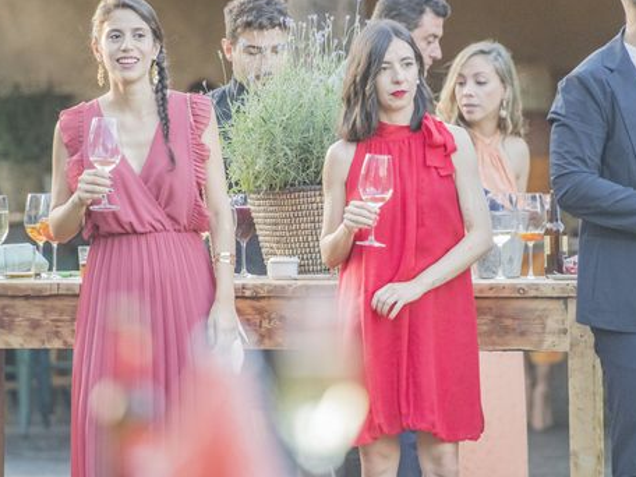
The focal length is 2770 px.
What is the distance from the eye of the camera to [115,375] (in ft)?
4.26

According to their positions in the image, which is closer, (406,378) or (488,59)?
(406,378)

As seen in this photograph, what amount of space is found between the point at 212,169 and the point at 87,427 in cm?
80

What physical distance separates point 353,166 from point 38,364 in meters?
9.50

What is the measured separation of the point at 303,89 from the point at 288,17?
894 mm

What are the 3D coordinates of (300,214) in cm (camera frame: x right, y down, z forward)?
(-5, -7, 827)

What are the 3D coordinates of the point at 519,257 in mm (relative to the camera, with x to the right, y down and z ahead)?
(589, 55, 8103)

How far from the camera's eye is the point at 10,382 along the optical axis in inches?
674

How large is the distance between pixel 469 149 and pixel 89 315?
1139 mm

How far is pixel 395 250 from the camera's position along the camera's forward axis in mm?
7460

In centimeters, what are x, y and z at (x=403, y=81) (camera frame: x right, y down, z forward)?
(23, -43, 754)

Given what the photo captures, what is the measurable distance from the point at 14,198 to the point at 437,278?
1092 centimetres

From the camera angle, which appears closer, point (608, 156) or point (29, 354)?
point (608, 156)

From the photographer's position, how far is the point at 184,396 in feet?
3.95

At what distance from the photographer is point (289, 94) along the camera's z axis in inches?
332

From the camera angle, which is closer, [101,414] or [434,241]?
[101,414]

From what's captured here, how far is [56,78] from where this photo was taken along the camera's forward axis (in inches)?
712

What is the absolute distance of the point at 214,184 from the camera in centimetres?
755

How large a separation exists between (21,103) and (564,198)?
11308 mm

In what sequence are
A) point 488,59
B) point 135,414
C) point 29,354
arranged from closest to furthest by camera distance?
point 135,414 < point 488,59 < point 29,354

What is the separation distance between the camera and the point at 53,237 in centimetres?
766

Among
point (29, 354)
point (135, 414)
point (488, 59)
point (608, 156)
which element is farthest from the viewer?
point (29, 354)

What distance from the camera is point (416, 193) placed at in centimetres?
749
